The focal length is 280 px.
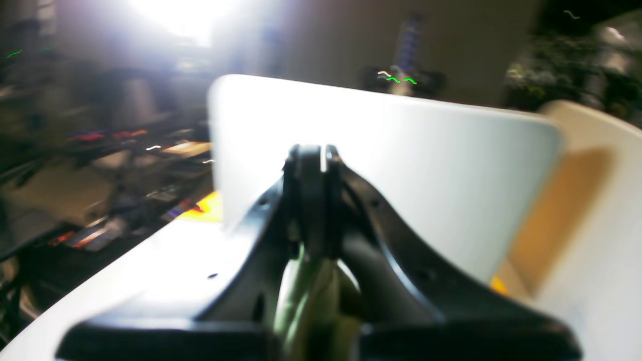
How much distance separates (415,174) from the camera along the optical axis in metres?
0.56

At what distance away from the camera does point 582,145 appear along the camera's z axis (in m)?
0.61

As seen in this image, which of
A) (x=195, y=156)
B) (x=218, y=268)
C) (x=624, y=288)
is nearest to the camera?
(x=218, y=268)

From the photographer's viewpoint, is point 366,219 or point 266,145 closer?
point 366,219

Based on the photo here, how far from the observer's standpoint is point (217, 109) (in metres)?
0.66

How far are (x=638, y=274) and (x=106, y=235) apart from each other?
5.179 ft

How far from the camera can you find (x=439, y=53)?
4.861 ft

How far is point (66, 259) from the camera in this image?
1.03 m

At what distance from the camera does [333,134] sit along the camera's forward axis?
1.910 feet

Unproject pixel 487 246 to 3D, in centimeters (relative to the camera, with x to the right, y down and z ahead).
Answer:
(35.4, 14.1, 58.8)

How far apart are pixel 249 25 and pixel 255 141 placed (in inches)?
44.73

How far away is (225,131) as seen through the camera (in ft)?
2.22

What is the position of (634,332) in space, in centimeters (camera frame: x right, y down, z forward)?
(49.6, 24.1, 42.3)

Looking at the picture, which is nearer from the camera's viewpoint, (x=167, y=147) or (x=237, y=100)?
(x=237, y=100)

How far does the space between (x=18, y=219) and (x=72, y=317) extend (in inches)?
18.96

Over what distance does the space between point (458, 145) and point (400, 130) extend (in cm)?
11.0

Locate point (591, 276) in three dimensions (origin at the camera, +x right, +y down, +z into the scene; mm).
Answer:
(522, 186, 525)

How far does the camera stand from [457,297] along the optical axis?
53 millimetres

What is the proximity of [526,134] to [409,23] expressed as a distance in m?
0.88

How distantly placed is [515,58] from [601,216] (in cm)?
134.2

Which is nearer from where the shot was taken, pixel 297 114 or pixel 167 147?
pixel 297 114

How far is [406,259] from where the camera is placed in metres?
0.06

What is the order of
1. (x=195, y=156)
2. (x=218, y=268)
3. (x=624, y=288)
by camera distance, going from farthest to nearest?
(x=195, y=156) > (x=624, y=288) > (x=218, y=268)
